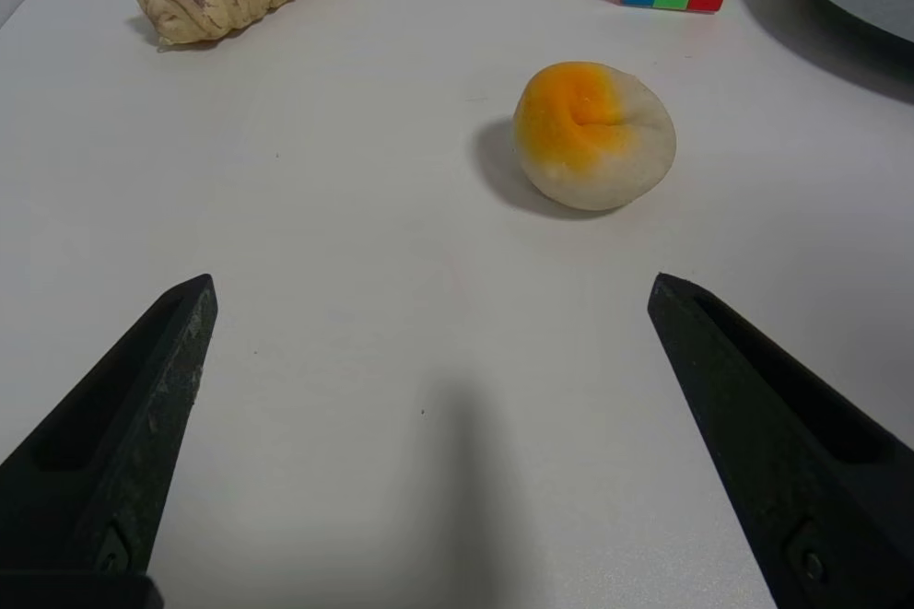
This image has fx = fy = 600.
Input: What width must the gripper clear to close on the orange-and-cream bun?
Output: 6.3 centimeters
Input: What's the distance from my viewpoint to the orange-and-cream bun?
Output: 22.0 centimeters
